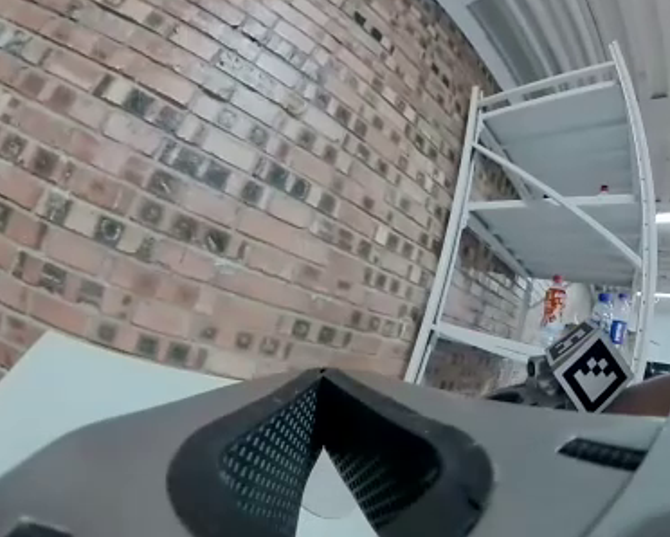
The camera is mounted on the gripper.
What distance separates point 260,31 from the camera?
About 48.2 cm.
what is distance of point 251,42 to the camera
About 47.6 cm.
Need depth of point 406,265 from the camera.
About 83.6 cm.
